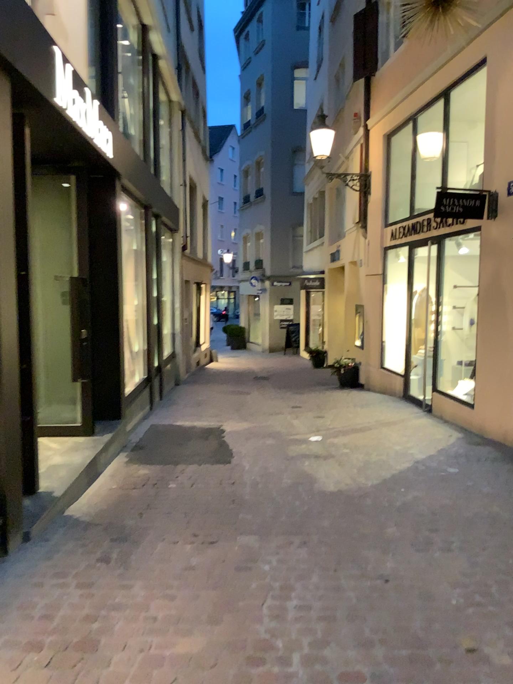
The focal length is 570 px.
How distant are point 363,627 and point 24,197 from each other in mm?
2842

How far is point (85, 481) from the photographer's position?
179 inches

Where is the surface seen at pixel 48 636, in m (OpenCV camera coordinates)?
(-0.88, 1.27, 2.41)

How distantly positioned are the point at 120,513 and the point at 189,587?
4.22ft

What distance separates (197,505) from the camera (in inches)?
165

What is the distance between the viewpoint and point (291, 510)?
13.5 feet

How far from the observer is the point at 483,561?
10.4ft

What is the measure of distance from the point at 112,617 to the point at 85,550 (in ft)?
2.66

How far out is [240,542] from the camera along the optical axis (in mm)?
3475

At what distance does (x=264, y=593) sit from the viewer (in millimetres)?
2795

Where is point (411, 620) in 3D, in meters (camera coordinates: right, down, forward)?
(0.71, 1.30, 2.59)

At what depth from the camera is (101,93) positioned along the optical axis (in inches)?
189

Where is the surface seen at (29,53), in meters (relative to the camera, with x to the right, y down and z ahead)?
(-1.28, -1.59, 3.23)

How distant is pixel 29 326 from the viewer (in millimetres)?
3338

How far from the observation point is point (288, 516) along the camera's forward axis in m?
3.99

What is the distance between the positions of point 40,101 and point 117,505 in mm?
2780
